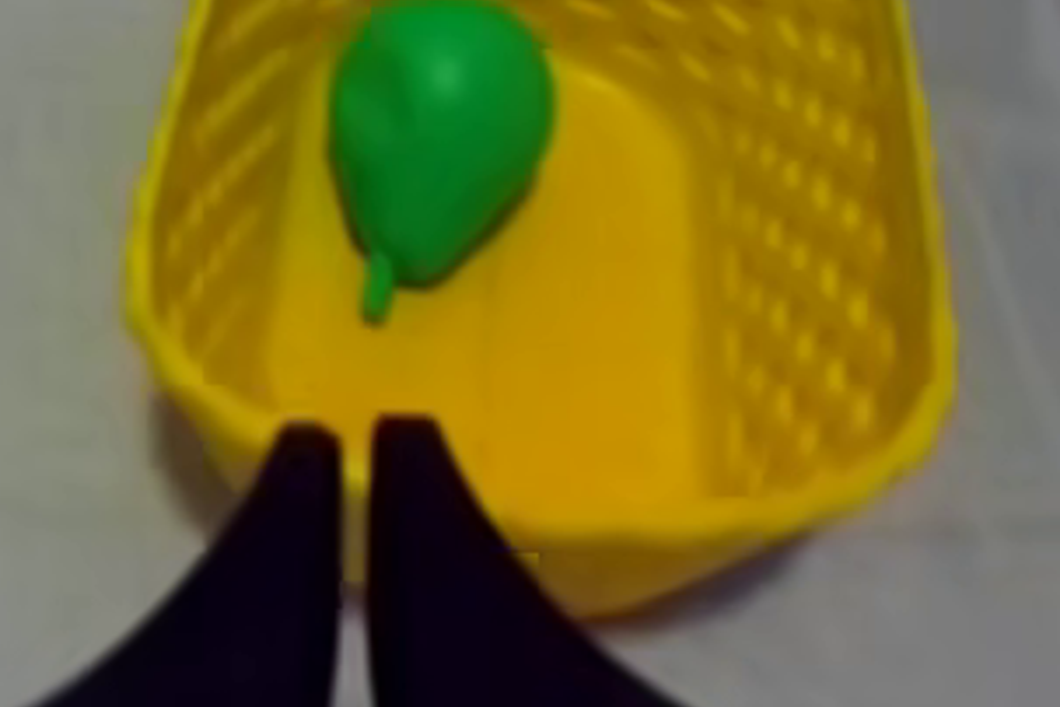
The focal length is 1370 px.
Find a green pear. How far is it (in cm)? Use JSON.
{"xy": [439, 120], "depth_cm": 35.3}
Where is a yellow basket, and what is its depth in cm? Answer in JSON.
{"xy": [813, 204], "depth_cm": 35.8}
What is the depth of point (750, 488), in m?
0.34
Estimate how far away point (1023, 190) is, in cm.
44.6
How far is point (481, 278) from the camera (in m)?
0.39
